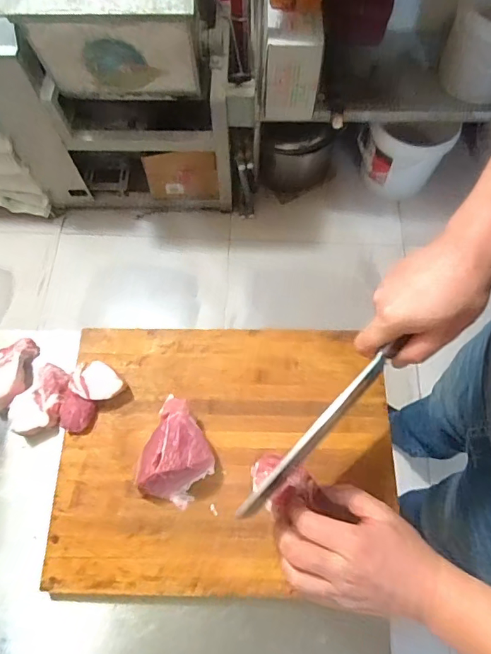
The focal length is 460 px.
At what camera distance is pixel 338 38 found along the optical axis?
1277 mm

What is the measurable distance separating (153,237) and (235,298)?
0.35 m

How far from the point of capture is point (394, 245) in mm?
1597

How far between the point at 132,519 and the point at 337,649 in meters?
0.26

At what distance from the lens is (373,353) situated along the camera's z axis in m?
0.45

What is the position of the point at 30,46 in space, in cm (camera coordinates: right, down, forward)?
(-49.7, -64.8, 100.3)

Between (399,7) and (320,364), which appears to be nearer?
(320,364)

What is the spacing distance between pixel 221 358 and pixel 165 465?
151mm

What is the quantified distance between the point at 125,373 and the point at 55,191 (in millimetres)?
1122

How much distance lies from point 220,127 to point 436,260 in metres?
0.99

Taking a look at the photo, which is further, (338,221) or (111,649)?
(338,221)

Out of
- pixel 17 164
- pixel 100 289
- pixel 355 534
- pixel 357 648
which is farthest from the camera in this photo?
pixel 100 289

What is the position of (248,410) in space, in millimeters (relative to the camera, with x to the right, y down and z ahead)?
(4, 102, 591)

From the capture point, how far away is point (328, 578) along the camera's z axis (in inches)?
17.70

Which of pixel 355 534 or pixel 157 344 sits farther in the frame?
pixel 157 344

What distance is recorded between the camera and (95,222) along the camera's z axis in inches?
62.37

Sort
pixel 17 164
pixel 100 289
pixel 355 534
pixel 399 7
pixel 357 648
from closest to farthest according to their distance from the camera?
pixel 355 534 < pixel 357 648 < pixel 399 7 < pixel 17 164 < pixel 100 289

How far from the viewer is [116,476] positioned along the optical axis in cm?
56.8

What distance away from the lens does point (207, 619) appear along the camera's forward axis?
0.55 meters

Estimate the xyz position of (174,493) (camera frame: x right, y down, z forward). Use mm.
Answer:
(-82, 190, 557)

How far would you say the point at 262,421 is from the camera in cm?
58.7

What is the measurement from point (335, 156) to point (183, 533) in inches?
54.09

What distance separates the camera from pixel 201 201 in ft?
5.21
